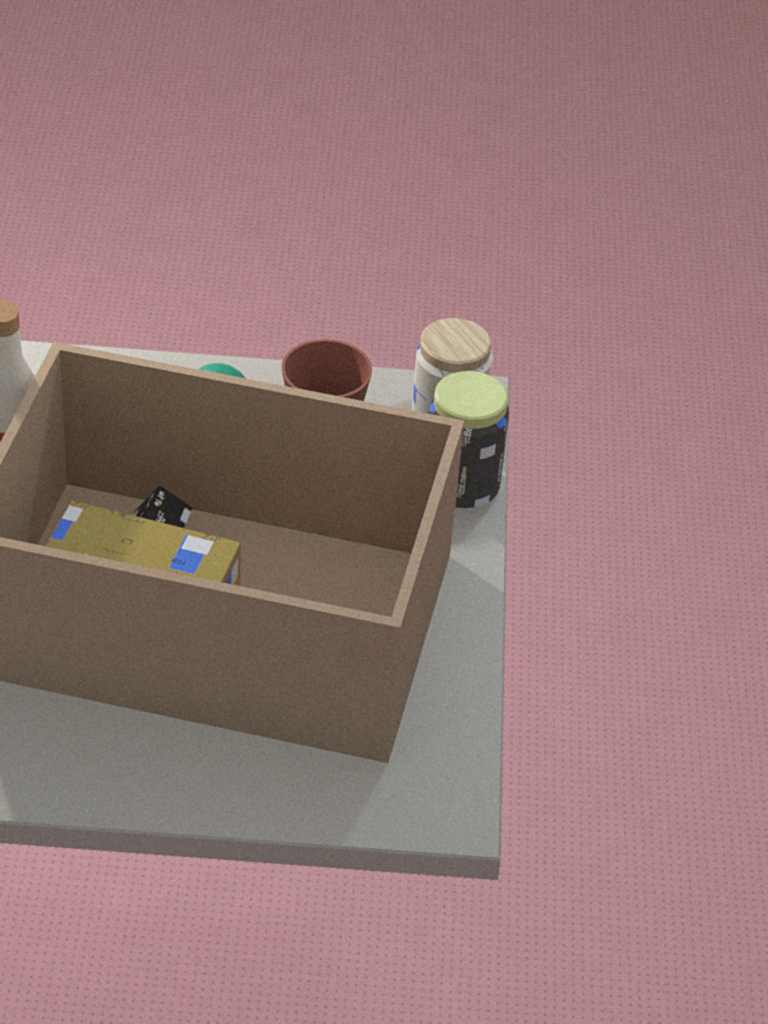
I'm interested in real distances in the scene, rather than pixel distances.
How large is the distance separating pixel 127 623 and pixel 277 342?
1692 millimetres

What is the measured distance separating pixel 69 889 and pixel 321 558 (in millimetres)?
856

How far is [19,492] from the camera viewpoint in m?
2.081

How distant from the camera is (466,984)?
2789 mm

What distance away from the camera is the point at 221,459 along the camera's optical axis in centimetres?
216.6

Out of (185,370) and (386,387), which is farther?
(386,387)

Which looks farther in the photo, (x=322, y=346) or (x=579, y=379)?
(x=579, y=379)

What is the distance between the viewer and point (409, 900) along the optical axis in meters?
2.873

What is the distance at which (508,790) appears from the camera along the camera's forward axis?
9.863 feet

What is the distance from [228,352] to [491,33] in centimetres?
102.4

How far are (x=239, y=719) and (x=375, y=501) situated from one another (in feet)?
0.858

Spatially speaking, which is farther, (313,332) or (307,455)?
(313,332)

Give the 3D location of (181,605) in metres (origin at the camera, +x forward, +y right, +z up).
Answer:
(1.936, -0.167, -0.077)

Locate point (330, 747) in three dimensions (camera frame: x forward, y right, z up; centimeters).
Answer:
(201.6, -4.6, -20.2)

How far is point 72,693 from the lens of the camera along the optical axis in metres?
2.045

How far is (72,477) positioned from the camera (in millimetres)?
2226

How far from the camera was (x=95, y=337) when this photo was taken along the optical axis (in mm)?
3605
